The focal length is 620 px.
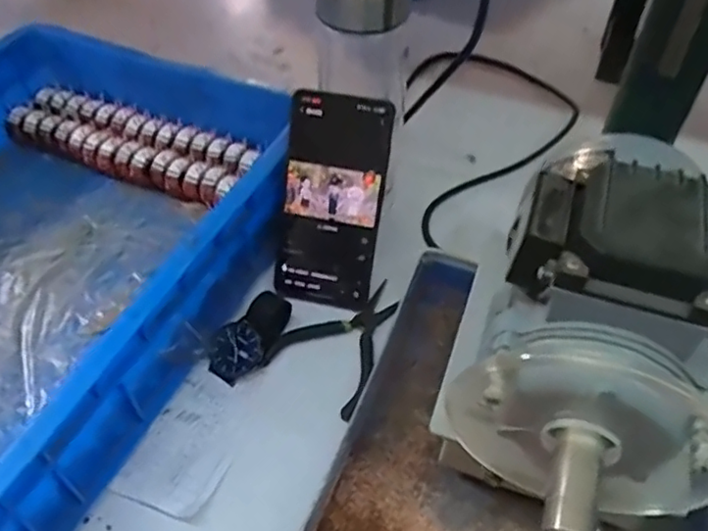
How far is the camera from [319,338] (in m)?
0.474

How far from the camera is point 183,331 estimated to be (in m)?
0.436

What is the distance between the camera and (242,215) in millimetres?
464

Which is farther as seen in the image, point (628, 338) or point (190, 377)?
point (190, 377)

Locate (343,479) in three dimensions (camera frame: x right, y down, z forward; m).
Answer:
(-0.007, 0.138, 0.398)

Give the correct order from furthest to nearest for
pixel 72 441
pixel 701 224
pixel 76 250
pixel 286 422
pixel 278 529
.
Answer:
pixel 76 250 > pixel 286 422 > pixel 278 529 > pixel 72 441 > pixel 701 224

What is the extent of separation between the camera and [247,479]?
1.327 feet

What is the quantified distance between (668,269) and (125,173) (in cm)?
47.7

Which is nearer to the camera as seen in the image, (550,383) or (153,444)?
(550,383)

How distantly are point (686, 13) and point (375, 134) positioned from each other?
0.695 feet

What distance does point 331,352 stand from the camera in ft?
1.527

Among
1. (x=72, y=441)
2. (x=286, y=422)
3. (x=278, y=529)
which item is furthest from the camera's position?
(x=286, y=422)

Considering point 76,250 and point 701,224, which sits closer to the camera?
point 701,224

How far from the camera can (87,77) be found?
2.069 ft

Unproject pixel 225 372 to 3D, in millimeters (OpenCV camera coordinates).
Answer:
(-95, 79, 453)

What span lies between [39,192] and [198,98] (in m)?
0.173

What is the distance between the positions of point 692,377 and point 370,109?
278 mm

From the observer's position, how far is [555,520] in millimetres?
257

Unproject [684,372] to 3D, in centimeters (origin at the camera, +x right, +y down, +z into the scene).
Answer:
(14.4, 4.7, 26.9)

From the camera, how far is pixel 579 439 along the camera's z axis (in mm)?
279

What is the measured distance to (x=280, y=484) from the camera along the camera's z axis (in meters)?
0.403

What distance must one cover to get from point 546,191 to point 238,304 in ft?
0.937

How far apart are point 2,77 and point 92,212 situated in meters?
0.172
